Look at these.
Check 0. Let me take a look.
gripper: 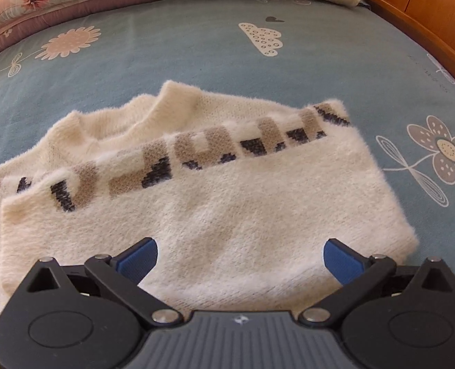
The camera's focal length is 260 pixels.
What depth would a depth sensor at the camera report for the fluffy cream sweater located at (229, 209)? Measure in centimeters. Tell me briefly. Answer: The fluffy cream sweater located at (229, 209) sits about 19 cm away.
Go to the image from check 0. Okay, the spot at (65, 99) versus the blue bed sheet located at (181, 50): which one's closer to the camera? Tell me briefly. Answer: The spot at (65, 99), I think.
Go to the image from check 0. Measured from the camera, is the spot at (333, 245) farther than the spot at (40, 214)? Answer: No
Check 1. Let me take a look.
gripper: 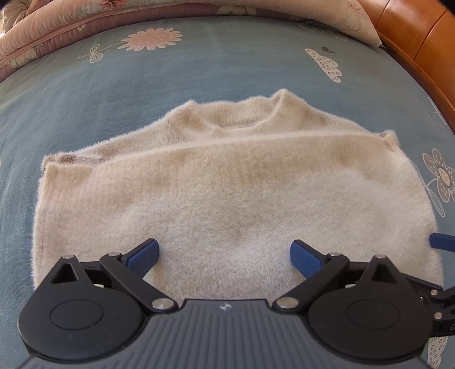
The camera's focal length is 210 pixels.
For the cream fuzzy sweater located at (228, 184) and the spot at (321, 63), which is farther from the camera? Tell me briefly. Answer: The spot at (321, 63) is further away.
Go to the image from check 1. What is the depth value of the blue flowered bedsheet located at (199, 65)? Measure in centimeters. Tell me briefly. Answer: Roughly 31 cm from the viewpoint.
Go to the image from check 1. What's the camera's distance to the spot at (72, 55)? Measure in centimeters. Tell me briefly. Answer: I'd say 35 cm.
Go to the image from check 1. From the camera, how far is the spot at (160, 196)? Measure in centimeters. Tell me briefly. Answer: It's 17 cm away.
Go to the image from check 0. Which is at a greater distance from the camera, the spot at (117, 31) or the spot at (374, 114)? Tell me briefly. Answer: The spot at (117, 31), it's more distant.
